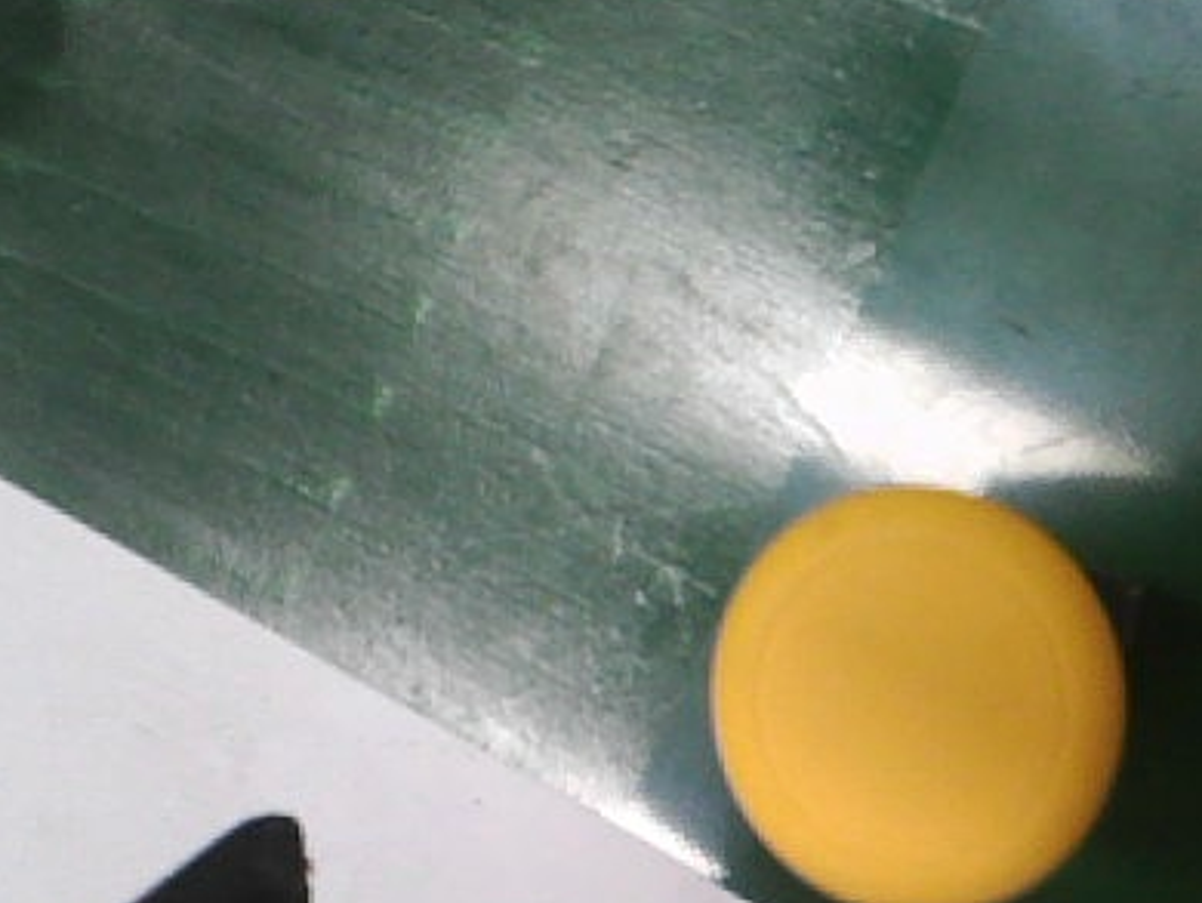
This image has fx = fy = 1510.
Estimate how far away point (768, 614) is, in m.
0.139
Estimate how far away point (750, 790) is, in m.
0.138
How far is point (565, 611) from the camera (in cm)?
22.2
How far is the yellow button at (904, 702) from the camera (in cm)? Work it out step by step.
Actual size ≈ 3.7 cm
Edge pixels: (713, 702), (1123, 702)
Size in pixels = 1123 − 713 = 410 px
Distance from the camera = focal length × actual size / size in pixels = 1510 × 3.7 / 410 = 13.6 cm
